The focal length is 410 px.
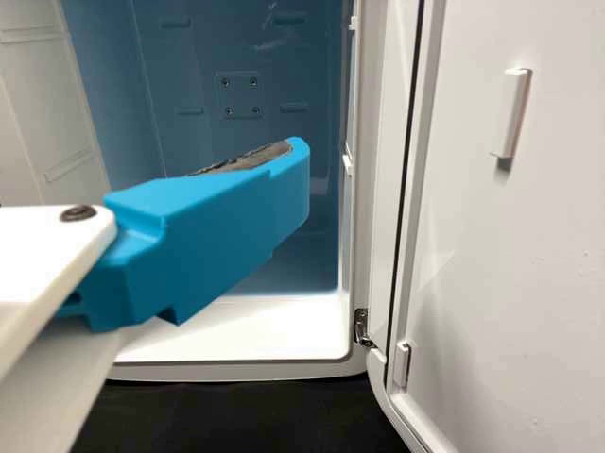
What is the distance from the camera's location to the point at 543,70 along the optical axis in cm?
15.2

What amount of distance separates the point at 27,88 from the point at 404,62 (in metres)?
0.23

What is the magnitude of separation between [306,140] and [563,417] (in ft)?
1.19

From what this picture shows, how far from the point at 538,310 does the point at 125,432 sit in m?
0.31

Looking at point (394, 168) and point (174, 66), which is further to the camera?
point (174, 66)

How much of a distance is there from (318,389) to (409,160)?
0.22m

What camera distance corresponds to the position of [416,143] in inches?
8.51

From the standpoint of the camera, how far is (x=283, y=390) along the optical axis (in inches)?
13.75

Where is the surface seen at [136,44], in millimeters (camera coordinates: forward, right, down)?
(418, -163, -184)

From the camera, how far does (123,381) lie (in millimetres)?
369

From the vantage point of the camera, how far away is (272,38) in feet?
1.37

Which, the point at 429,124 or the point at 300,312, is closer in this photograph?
the point at 429,124

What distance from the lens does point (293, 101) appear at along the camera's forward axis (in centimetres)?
45.0

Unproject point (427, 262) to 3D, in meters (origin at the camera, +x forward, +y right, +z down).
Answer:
(0.237, 0.074, 0.021)

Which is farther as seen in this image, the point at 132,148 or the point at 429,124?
the point at 132,148

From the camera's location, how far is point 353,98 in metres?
0.26

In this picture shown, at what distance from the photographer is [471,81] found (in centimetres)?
18.2

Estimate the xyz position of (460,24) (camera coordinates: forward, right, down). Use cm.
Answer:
(18.0, 7.0, -8.8)

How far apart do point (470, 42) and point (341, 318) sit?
0.26m

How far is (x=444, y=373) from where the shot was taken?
9.71 inches

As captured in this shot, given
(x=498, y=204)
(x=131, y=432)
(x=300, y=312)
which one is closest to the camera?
(x=498, y=204)

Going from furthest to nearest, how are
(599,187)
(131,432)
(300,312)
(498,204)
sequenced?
(300,312), (131,432), (498,204), (599,187)

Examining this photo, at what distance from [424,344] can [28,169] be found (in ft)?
0.90
